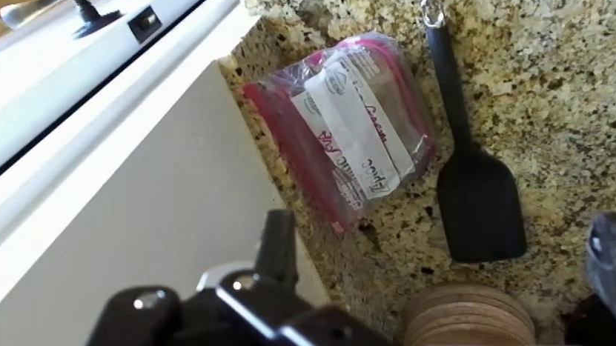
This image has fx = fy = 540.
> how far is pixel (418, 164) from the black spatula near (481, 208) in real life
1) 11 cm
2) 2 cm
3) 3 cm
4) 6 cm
1
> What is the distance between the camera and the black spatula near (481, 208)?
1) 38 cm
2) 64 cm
2
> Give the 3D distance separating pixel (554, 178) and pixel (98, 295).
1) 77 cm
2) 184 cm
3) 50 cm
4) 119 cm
3
